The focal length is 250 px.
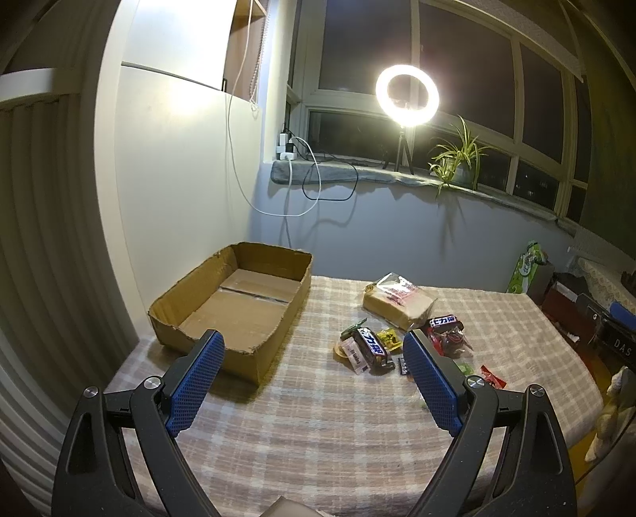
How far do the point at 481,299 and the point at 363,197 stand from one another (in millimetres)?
519

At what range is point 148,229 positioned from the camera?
0.309 m

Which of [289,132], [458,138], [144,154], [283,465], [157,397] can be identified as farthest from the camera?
[458,138]

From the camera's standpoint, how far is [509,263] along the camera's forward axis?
832 millimetres

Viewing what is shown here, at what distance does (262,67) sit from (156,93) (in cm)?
57.7

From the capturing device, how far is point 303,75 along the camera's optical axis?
3.900ft

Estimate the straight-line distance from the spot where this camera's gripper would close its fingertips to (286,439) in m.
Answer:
0.159

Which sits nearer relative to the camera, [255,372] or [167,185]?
[255,372]

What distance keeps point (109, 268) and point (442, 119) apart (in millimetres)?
1777

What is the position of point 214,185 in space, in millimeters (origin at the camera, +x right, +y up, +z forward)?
(-227, 180, 510)

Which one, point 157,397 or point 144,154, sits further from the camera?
point 144,154

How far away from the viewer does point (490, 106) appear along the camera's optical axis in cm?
112.5

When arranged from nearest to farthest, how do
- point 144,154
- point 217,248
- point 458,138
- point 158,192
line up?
point 144,154 < point 158,192 < point 217,248 < point 458,138

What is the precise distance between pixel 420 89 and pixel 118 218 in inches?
66.27

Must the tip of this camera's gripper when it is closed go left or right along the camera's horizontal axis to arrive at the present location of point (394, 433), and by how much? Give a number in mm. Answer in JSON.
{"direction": "right", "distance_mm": 86}

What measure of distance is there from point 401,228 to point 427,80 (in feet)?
2.112

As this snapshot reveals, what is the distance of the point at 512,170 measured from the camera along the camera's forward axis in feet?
4.211

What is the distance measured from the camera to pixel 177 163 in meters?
0.351

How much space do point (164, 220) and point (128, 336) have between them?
19.8 centimetres

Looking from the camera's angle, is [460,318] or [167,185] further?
[460,318]

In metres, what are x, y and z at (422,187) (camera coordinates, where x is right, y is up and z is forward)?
(0.382, 0.268, 0.771)

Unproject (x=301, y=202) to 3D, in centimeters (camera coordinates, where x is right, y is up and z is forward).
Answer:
(-4.2, 21.7, 84.3)

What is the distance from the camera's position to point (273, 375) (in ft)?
0.903

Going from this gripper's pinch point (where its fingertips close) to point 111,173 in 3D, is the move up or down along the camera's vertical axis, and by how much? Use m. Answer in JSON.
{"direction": "up", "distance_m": 0.145}

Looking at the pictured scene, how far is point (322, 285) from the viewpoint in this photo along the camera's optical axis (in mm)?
469

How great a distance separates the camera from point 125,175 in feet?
0.777

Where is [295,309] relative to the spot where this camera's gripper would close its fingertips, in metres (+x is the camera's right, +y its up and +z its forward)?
(-0.027, -0.033, 0.234)
